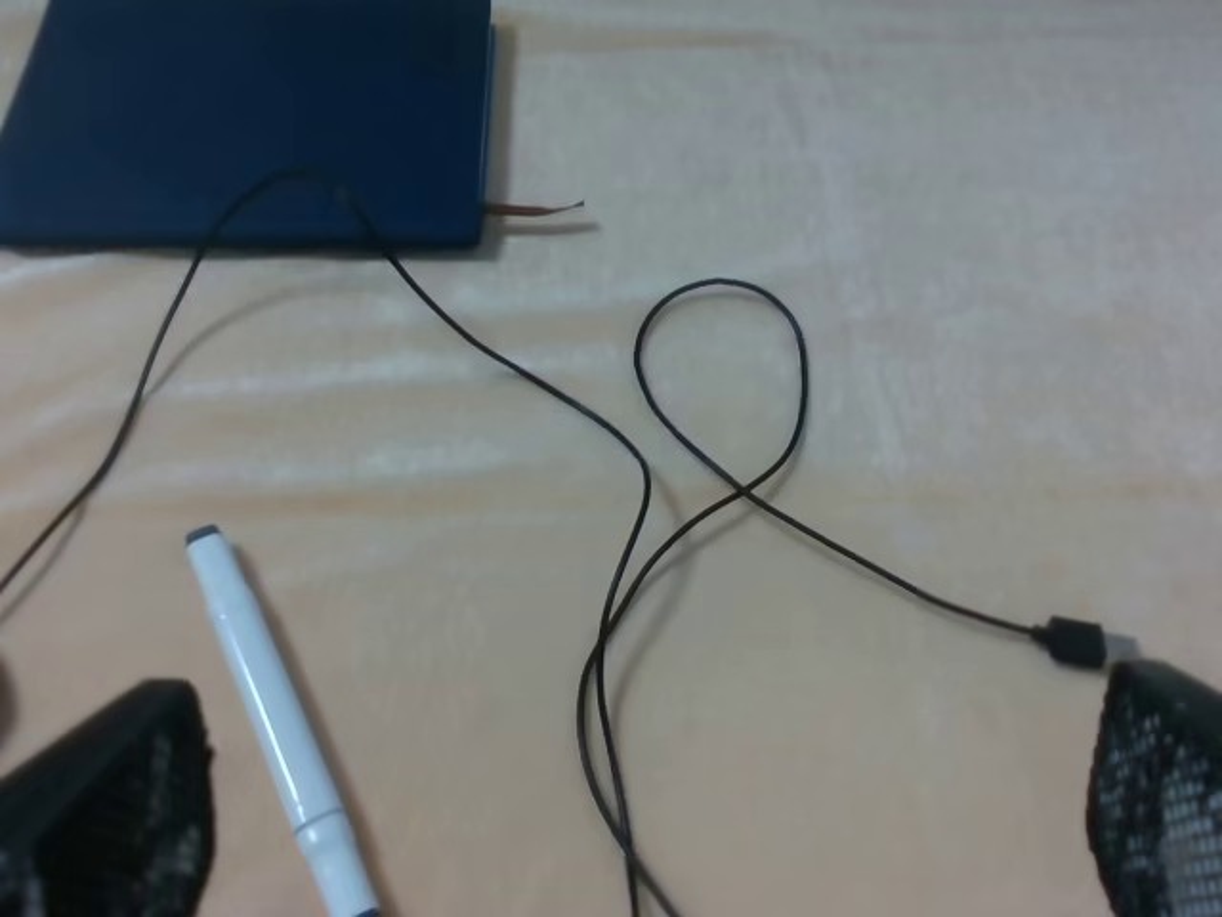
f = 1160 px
Question: How much length does the USB plug @ (x=1074, y=640) have? In mm, please.
Answer: 37

Question: Now determine: the reddish ribbon @ (x=537, y=211) or the pen @ (x=277, y=717), which is farther from the camera?
Answer: reddish ribbon

Question: Which one's nearer, the notebook @ (x=251, y=115) or the USB plug @ (x=1074, y=640)?
Answer: USB plug

